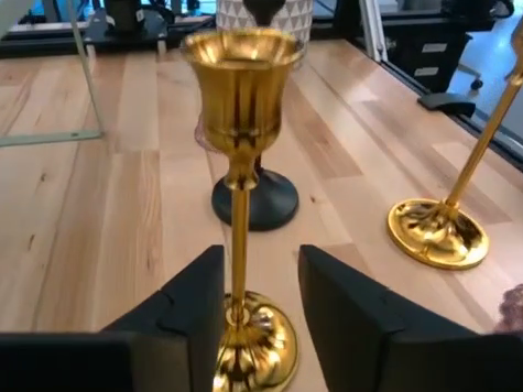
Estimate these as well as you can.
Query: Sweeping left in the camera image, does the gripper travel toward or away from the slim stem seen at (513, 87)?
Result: away from
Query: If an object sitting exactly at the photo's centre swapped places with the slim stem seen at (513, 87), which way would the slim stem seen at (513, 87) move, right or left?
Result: left
